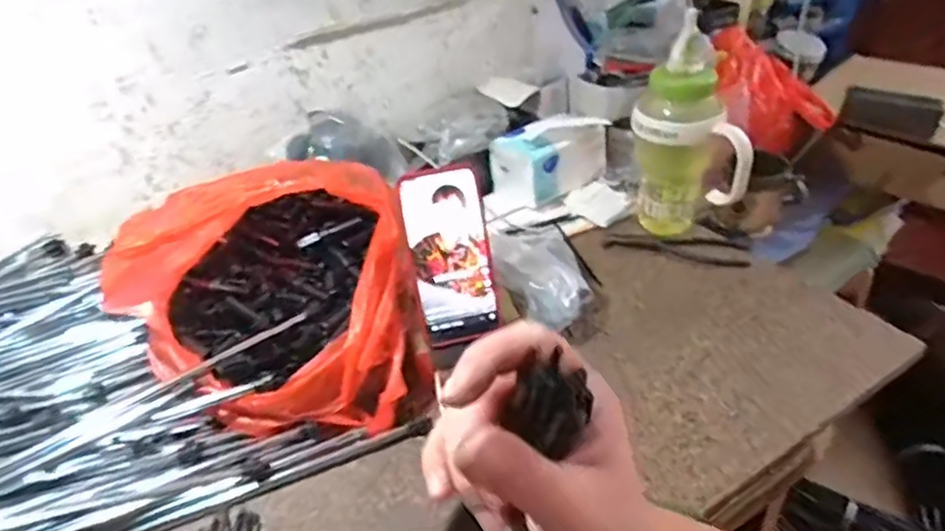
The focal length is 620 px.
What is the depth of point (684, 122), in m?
0.692
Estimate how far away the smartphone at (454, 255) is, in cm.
58.3
